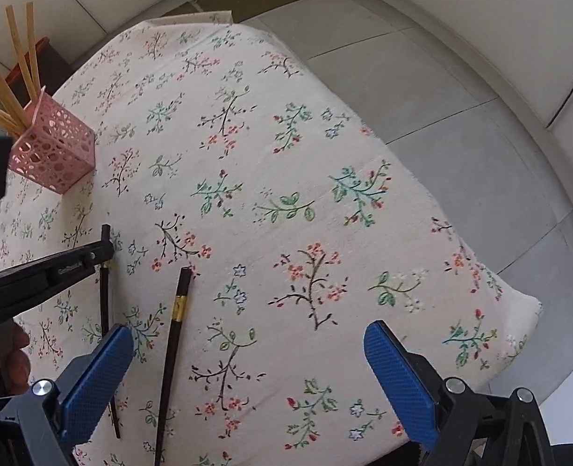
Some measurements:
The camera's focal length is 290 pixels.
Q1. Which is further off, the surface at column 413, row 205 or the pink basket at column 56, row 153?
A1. The pink basket at column 56, row 153.

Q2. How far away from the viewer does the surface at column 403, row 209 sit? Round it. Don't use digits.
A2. Nineteen centimetres.

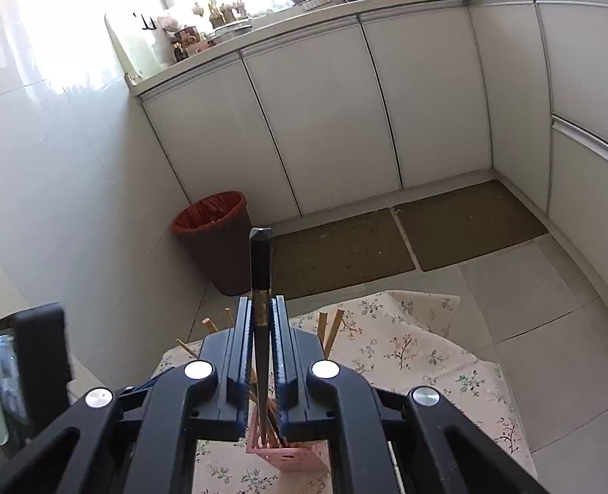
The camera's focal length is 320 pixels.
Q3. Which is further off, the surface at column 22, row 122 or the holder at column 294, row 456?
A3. The surface at column 22, row 122.

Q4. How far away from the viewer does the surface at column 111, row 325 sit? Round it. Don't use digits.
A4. Sixty-six centimetres.

